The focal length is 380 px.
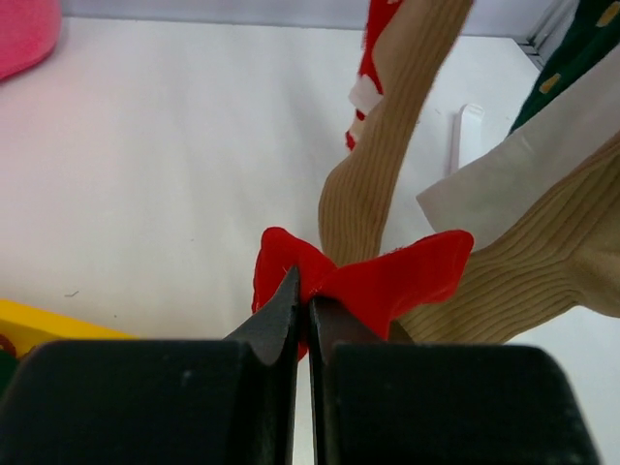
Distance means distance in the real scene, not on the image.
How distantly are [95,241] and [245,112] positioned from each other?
0.219 m

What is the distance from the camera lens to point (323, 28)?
572 millimetres

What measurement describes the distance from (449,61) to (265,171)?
39.1cm

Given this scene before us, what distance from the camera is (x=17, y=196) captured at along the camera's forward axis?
1.076 feet

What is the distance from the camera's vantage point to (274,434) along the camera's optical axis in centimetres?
6.0

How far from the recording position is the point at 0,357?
230 millimetres

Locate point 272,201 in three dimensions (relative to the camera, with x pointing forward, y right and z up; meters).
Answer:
(0.384, -0.038, 0.034)

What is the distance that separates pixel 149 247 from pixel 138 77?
227 millimetres

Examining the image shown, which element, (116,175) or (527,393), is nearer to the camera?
(527,393)

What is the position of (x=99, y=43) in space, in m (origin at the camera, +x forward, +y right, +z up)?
(0.453, -0.255, 0.230)

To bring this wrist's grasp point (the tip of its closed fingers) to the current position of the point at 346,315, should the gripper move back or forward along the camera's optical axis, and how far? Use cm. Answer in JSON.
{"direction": "back", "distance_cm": 5.1}

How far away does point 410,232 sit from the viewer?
0.400 metres

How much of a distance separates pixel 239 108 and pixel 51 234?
0.780ft

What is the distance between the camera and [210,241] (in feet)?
1.132

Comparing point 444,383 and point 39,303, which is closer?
point 444,383

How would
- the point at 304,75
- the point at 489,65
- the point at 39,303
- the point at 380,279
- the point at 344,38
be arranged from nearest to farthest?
the point at 380,279 → the point at 39,303 → the point at 304,75 → the point at 344,38 → the point at 489,65

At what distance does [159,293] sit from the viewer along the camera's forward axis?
0.311m

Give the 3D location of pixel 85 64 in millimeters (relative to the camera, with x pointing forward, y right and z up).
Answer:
(429, -257, 194)

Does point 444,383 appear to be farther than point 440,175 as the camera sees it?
No

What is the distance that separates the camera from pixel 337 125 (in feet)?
1.521

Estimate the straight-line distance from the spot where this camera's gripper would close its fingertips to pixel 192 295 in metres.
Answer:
0.194

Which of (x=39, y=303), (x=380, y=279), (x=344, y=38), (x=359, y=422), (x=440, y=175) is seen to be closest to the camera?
(x=359, y=422)

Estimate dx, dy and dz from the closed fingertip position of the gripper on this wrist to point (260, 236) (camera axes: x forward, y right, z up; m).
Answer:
(0.210, -0.045, 0.016)

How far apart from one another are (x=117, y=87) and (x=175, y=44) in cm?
10.9

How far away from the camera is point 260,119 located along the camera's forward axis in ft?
1.447

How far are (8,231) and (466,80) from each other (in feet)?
1.979

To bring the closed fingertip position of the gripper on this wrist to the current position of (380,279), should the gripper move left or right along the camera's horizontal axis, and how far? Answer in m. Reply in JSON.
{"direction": "right", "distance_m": 0.025}
